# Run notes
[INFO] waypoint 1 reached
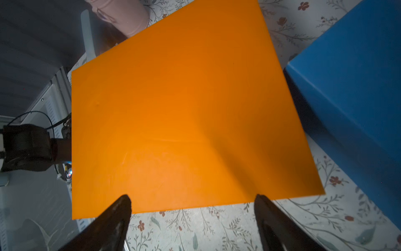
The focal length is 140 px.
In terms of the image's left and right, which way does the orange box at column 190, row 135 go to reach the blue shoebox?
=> Right.
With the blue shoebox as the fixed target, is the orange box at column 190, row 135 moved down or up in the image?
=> Up.
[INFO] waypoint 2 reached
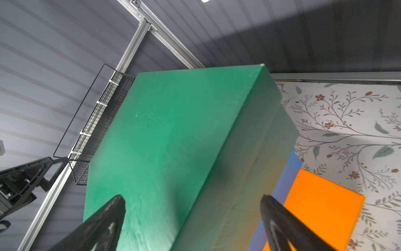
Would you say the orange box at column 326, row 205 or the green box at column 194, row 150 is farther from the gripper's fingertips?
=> The orange box.
